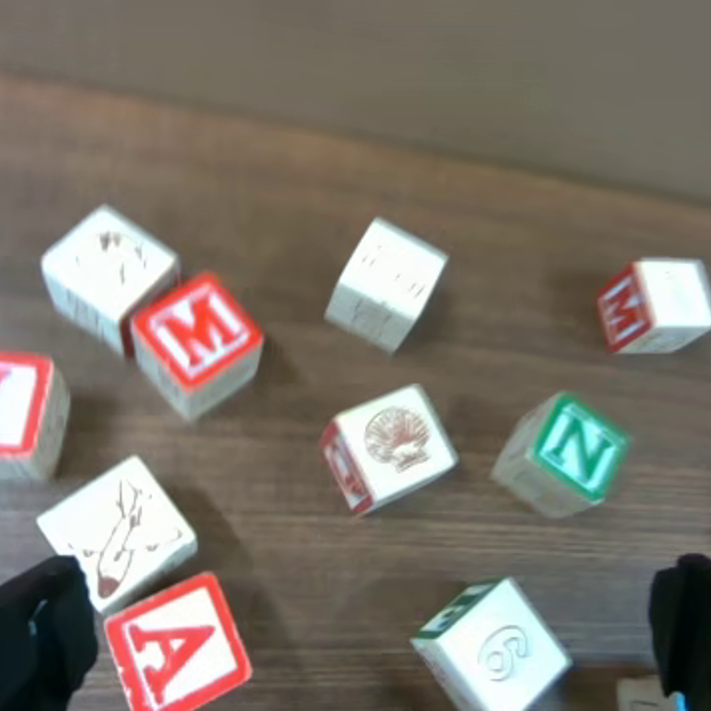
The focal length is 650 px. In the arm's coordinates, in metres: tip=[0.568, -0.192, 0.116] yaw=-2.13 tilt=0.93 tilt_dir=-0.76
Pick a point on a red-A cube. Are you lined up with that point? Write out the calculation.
Red-A cube: at (178, 652)
Spot straight below the gripper: (275, 631)
Offset right in the image ≈ -0.029 m
Offset up in the image ≈ -0.007 m
Image right, in the arm's axes = (cos(yaw), sin(yaw)) = (cos(-2.13), sin(-2.13)) = (-0.531, -0.848)
Image up, in the arm's axes = (-sin(yaw), cos(yaw)) = (0.848, -0.531)
Move = offset right × image right + offset up × image up = -0.029 × (-0.531, -0.848) + (-0.007) × (0.848, -0.531) = (0.009, 0.028) m
Target = tip + move = (0.568, -0.192) + (0.009, 0.028) = (0.577, -0.164) m
Length of the move = √(0.009² + 0.028²) = 0.029 m
Lined up (within 0.02 m)? 0.029 ≥ 0.02, so no
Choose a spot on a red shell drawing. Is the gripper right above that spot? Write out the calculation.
Red shell drawing: at (396, 432)
Spot straight below the gripper: (275, 631)
Offset right in the image ≈ 0.029 m
Offset up in the image ≈ 0.059 m
Image right, in the arm's axes = (cos(yaw), sin(yaw)) = (cos(-2.13), sin(-2.13)) = (-0.531, -0.848)
Image up, in the arm's axes = (-sin(yaw), cos(yaw)) = (0.848, -0.531)
Move = offset right × image right + offset up × image up = 0.029 × (-0.531, -0.848) + 0.059 × (0.848, -0.531) = (0.035, -0.056) m
Target = tip + move = (0.568, -0.192) + (0.035, -0.056) = (0.603, -0.248) m
Length of the move = √(0.035² + (-0.056)²) = 0.066 m
Lined up (within 0.02 m)? 0.066 ≥ 0.02, so no
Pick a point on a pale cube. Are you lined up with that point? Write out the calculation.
Pale cube: at (490, 650)
Spot straight below the gripper: (275, 631)
Offset right in the image ≈ 0.059 m
Offset up in the image ≈ -0.006 m
Image right, in the arm's axes = (cos(yaw), sin(yaw)) = (cos(-2.13), sin(-2.13)) = (-0.531, -0.848)
Image up, in the arm's axes = (-sin(yaw), cos(yaw)) = (0.848, -0.531)
Move = offset right × image right + offset up × image up = 0.059 × (-0.531, -0.848) + (-0.006) × (0.848, -0.531) = (-0.036, -0.047) m
Target = tip + move = (0.568, -0.192) + (-0.036, -0.047) = (0.532, -0.239) m
Length of the move = √((-0.036)² + (-0.047)²) = 0.059 m
Lined up (within 0.02 m)? 0.059 ≥ 0.02, so no
